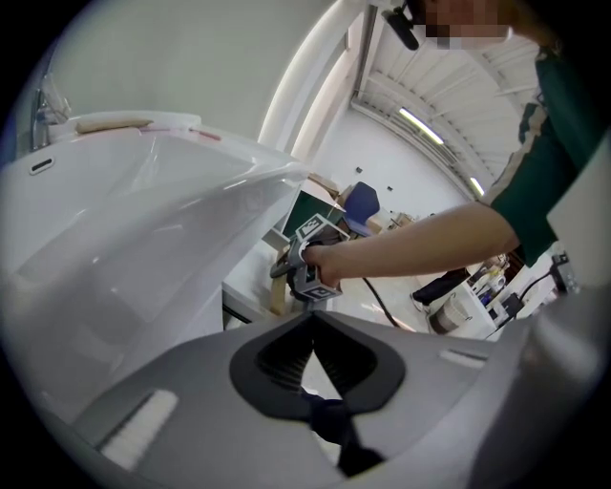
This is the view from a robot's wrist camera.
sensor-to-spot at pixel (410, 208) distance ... 3.95 metres.
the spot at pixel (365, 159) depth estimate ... 3.53 metres.
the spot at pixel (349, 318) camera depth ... 0.09 metres.
